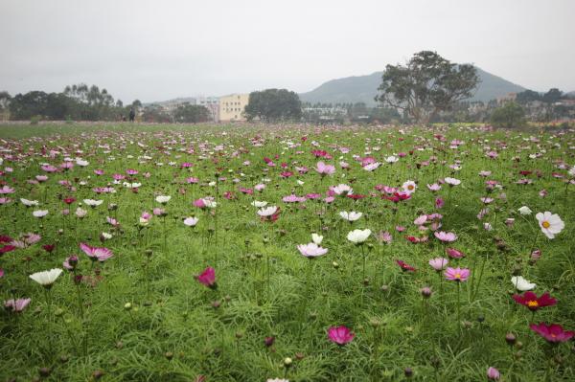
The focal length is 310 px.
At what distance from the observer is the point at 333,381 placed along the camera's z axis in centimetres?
127

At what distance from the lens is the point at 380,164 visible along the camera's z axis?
4109 millimetres

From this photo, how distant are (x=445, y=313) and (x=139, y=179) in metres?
4.02

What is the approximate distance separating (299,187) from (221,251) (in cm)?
184

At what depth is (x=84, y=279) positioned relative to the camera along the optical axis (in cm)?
182

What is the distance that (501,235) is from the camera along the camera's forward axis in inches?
95.6

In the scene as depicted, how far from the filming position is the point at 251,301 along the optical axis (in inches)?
63.3

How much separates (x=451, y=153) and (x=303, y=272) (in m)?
4.34

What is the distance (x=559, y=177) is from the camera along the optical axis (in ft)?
12.0

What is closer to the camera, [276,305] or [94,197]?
[276,305]

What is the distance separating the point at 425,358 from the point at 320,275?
2.27 ft

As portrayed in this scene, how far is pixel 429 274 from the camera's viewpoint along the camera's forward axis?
187cm

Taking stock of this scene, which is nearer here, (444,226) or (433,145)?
(444,226)

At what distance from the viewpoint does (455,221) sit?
2873 mm

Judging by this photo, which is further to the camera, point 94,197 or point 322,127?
point 322,127

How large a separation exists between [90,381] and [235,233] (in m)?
1.46

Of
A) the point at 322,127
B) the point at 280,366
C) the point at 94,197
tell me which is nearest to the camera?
the point at 280,366

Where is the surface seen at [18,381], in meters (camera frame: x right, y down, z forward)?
(-0.97, 0.69, 1.14)

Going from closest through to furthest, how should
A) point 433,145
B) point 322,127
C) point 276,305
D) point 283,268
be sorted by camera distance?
point 276,305
point 283,268
point 433,145
point 322,127

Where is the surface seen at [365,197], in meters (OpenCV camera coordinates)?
(0.86, 0.07, 3.45)

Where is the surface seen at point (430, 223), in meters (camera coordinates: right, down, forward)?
(1.06, 0.24, 2.32)

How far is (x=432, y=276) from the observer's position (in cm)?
185

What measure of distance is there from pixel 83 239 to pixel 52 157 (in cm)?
336
